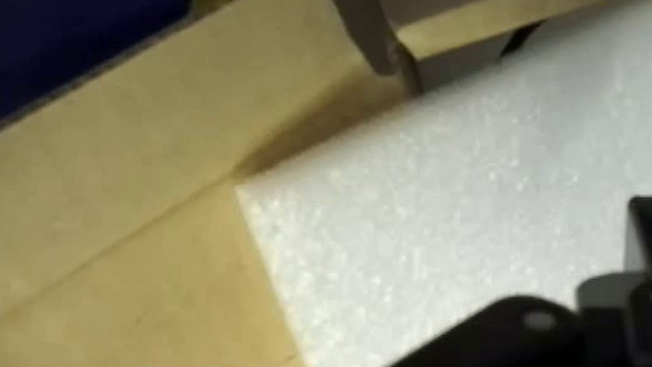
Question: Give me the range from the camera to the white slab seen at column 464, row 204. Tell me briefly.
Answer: Roughly 19.1 cm from the viewpoint.

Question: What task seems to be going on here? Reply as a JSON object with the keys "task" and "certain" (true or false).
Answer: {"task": "handling foam packing material in a cardboard box", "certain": false}

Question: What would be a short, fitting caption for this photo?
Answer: White foam sheet in a cardboard box

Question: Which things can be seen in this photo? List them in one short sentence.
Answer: There is a white foam-like sheet, tan cardboard, black gripper parts, a dark grey object at the top and a dark blue area in the corner.

